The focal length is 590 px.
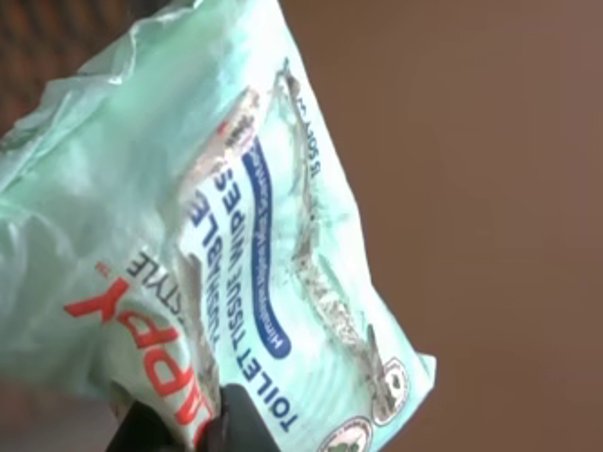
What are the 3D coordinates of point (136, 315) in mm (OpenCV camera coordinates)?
(-22, 12, 78)

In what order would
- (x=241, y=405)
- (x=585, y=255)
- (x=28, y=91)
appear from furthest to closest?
1. (x=585, y=255)
2. (x=28, y=91)
3. (x=241, y=405)

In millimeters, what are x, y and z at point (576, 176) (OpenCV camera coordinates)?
(226, -42, 537)

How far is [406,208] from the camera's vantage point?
562 mm

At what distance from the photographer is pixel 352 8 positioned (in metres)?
0.567

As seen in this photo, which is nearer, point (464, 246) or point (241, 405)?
point (241, 405)

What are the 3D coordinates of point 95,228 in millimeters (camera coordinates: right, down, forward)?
(-29, 0, 78)

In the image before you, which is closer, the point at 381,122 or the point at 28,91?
the point at 28,91

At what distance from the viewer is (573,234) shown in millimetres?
536

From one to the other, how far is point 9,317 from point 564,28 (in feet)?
1.835

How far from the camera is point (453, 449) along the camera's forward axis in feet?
1.829

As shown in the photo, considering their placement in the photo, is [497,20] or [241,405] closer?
[241,405]

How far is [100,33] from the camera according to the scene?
1.113 ft

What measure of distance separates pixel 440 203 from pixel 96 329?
0.502 meters

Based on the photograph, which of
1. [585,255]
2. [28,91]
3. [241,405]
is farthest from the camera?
[585,255]

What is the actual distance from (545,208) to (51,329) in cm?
52.1

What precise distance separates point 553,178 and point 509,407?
201 millimetres

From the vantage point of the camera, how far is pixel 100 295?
78mm

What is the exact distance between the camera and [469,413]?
1.820 feet

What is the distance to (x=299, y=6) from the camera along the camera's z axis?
571 millimetres

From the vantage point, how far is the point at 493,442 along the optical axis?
1.807ft

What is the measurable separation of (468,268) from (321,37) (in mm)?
253

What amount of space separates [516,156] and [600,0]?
0.143m
